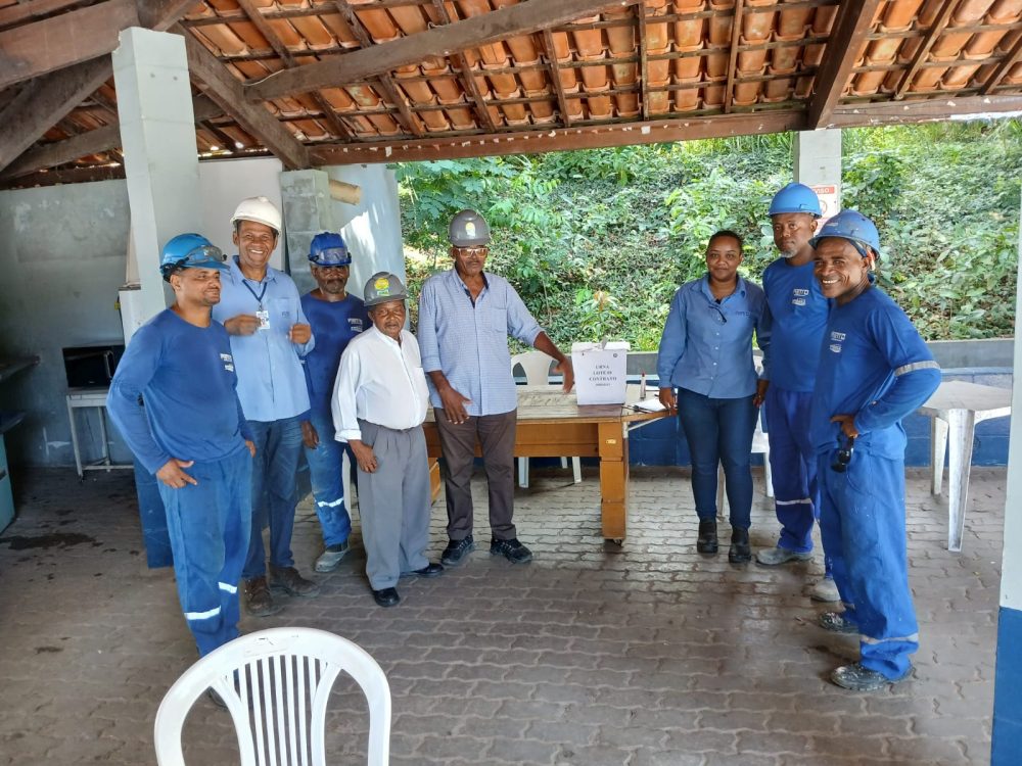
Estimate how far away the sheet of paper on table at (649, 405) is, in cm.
500.4
